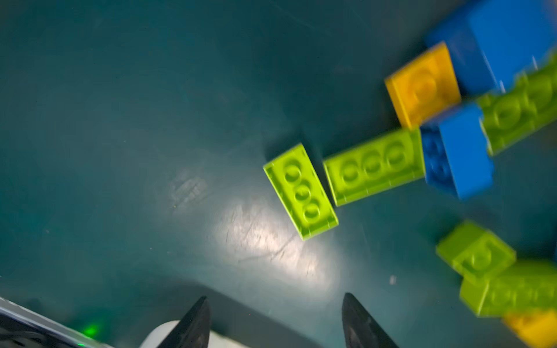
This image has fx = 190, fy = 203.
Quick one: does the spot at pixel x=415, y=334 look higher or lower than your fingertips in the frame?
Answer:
The spot at pixel x=415, y=334 is lower in the frame.
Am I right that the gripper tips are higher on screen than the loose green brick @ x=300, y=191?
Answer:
No.
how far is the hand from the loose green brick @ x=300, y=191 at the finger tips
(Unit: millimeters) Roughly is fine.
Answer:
The loose green brick @ x=300, y=191 is 76 mm away.
